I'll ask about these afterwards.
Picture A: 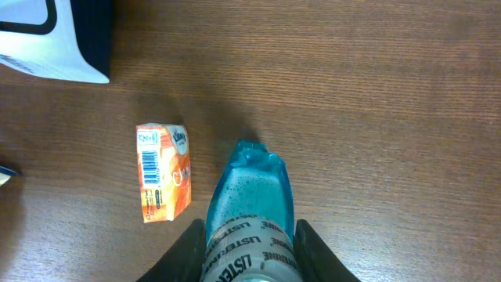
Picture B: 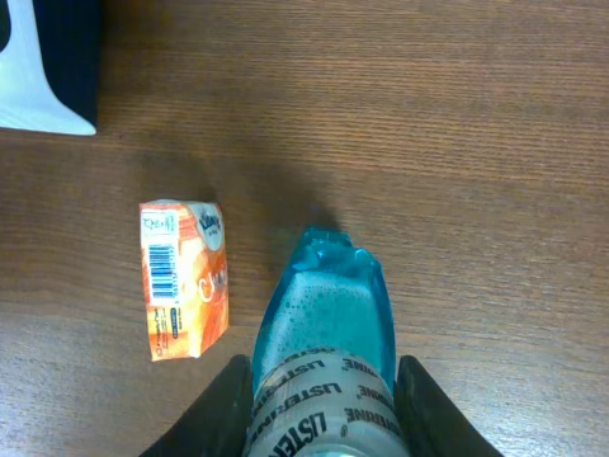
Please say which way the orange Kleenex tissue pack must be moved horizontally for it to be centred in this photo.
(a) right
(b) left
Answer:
a
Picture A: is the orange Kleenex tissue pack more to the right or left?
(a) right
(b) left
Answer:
b
